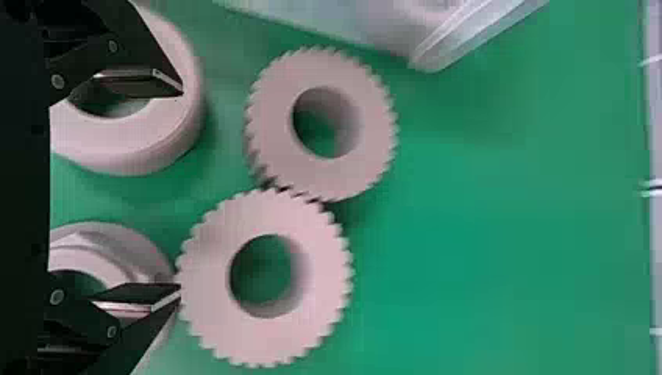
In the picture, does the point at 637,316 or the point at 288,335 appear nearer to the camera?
the point at 288,335

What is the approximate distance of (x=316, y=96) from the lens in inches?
9.66

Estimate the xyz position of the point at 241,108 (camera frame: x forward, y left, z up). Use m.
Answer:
(0.262, 0.071, 0.064)

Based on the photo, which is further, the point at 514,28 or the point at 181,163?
the point at 514,28

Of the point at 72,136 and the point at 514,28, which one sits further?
the point at 514,28

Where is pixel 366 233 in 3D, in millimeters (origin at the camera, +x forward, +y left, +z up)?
(282, -28, -36)

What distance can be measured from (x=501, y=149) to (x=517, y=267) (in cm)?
12.0

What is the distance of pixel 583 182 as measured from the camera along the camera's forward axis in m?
0.377

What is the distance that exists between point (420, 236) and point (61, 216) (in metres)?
0.269

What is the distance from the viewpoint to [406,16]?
9.84 inches

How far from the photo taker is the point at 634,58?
1.428 feet

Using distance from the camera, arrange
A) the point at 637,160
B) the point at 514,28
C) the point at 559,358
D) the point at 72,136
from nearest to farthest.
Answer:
1. the point at 72,136
2. the point at 559,358
3. the point at 514,28
4. the point at 637,160

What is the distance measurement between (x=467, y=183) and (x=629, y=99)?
290 mm

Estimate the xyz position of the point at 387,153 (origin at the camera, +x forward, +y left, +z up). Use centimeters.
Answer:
(24.1, -4.0, 2.6)

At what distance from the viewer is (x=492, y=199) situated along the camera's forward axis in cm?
33.1

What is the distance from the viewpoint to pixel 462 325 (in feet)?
0.986

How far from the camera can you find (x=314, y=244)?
21.5 centimetres

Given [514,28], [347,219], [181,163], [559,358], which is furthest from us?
[514,28]

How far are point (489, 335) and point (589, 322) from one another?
0.136 m

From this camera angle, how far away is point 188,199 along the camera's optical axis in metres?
0.244

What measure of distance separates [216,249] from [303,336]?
0.246ft

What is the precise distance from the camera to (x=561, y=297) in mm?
345

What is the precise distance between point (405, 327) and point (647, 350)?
1.039 feet
